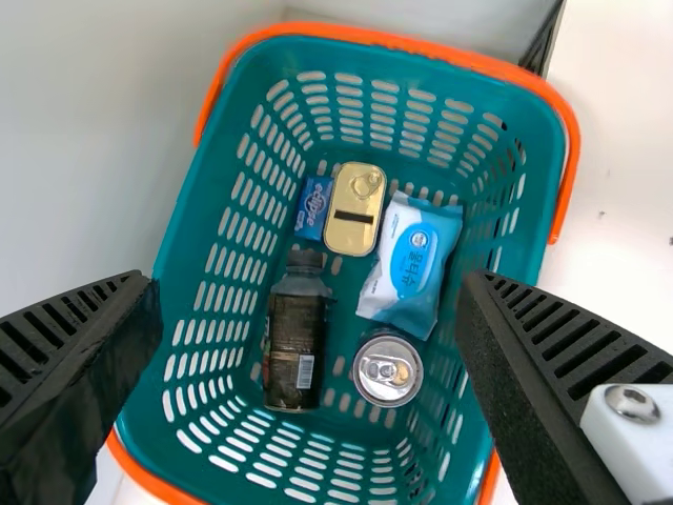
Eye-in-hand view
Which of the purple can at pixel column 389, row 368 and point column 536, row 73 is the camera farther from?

point column 536, row 73

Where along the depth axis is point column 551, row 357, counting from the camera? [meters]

approx. 0.083 meters

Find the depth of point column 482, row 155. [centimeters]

approx. 40.0 centimeters

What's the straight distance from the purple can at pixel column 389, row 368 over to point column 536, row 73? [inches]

approx. 11.7 inches

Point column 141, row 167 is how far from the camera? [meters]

approx. 0.403 meters

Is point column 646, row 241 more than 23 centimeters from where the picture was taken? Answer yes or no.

yes

